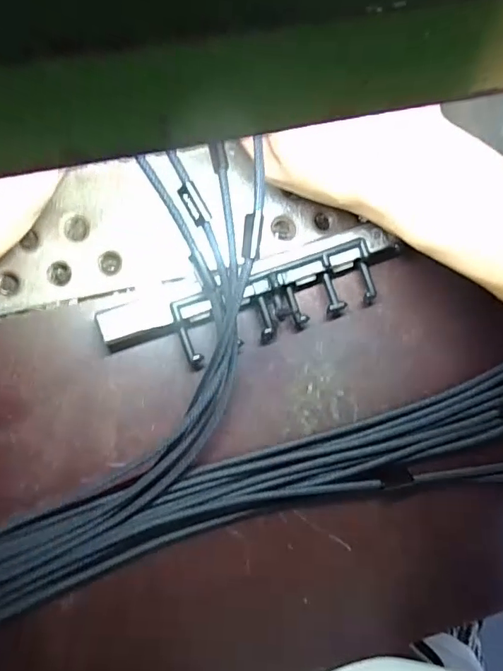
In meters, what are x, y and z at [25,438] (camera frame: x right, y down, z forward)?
(-0.114, 0.052, 0.254)

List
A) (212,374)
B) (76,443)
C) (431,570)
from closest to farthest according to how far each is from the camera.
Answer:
(212,374) < (76,443) < (431,570)

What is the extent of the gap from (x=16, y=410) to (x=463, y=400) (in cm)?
24.0

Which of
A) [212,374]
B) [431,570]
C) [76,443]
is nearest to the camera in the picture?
[212,374]

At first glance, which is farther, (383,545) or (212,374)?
(383,545)

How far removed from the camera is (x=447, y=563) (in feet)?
0.941

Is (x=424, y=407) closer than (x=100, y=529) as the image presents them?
No

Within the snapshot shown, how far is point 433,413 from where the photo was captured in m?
0.281

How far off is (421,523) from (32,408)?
0.724 feet

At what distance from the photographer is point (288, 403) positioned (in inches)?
10.78

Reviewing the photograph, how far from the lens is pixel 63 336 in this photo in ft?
0.845

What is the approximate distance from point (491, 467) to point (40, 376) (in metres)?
0.252

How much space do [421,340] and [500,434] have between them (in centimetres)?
6.9

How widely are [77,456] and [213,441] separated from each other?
0.231ft

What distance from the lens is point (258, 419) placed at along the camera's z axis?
27.1cm

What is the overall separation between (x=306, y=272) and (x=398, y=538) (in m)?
0.159

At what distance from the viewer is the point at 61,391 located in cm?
25.6

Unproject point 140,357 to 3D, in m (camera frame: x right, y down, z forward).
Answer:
(-0.058, 0.011, 0.263)

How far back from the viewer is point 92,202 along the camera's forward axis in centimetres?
26.1

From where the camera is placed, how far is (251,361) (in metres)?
0.272

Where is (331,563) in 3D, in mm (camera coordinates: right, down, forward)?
(45, 127, 279)

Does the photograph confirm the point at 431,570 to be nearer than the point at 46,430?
No

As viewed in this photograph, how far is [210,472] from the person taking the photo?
0.264m
